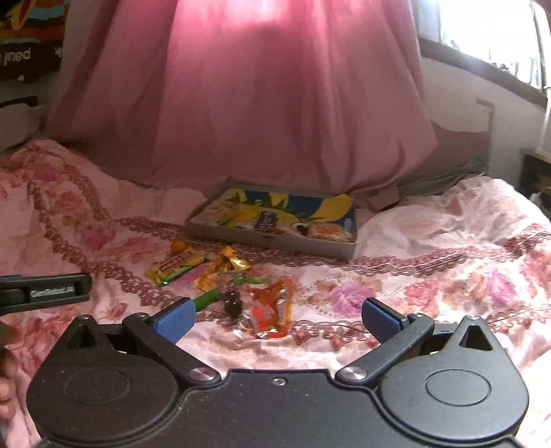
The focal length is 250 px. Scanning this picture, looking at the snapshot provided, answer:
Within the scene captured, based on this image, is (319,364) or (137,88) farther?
(137,88)

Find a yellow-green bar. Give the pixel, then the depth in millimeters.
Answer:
[177, 267], 444 millimeters

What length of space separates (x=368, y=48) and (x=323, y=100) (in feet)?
0.734

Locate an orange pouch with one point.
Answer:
(272, 305)

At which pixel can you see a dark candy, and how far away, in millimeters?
(233,303), 376 millimeters

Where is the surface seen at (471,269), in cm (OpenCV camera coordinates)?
(36.3, 5.9, 38.2)

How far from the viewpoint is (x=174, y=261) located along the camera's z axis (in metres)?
0.457

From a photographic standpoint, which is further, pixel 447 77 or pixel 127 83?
pixel 127 83

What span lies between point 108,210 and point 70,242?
15.6 centimetres

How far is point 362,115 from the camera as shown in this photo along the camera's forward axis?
1.985 feet

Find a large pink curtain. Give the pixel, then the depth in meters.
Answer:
(248, 97), 0.744 meters

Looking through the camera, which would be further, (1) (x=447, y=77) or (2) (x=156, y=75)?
(2) (x=156, y=75)

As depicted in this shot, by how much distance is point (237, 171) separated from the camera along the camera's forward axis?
31.90 inches

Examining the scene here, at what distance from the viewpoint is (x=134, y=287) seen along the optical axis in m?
0.393

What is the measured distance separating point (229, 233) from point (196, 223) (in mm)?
74

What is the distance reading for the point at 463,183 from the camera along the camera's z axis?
62.4cm

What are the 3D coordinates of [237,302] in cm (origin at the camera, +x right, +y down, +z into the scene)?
(-6.1, 9.7, 37.7)

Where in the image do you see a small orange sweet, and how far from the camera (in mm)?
[178, 245], 491 mm

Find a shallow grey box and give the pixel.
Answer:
(265,238)

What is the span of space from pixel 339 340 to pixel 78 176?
0.780 meters

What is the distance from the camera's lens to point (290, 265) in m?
0.476

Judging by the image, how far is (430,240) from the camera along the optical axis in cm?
49.5

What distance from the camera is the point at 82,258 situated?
1.500ft
